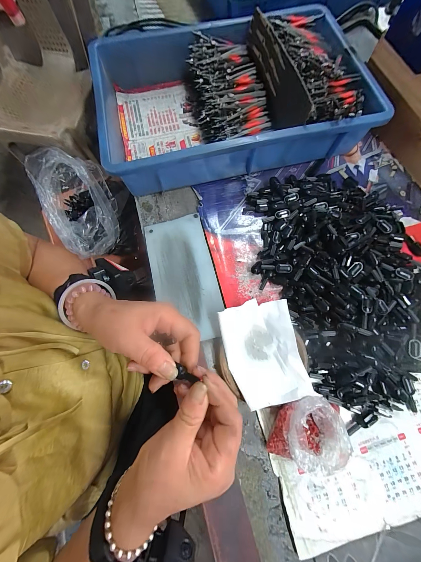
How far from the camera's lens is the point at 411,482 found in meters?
0.25

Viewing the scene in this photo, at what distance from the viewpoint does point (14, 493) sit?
0.18 m

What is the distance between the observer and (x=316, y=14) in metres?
0.39

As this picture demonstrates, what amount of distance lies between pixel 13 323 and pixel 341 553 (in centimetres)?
43.1

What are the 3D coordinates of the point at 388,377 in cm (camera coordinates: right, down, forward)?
(22.7, 12.3, 27.0)

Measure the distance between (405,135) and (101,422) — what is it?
66.8 centimetres

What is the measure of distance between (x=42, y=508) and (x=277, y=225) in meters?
0.41

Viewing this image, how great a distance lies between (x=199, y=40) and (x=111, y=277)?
1.468 ft

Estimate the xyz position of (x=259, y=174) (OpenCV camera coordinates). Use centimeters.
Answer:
(8.9, -19.4, 38.5)

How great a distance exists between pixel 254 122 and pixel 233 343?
1.178 ft

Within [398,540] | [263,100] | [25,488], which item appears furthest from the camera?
[263,100]

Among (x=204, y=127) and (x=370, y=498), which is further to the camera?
(x=204, y=127)

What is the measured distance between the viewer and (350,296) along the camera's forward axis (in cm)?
27.5

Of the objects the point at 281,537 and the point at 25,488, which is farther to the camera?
the point at 281,537

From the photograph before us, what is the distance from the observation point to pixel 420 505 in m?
0.25

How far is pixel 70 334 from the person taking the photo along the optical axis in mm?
265

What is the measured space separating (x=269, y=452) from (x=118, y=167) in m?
0.42

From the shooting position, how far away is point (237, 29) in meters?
0.40

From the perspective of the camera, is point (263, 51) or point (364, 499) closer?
point (364, 499)

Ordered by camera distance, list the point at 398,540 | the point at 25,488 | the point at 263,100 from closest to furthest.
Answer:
the point at 25,488 → the point at 398,540 → the point at 263,100

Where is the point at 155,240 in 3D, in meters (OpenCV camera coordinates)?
(-0.088, -0.065, 0.340)

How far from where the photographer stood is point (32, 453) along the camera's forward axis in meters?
0.20

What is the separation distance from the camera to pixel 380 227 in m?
0.33
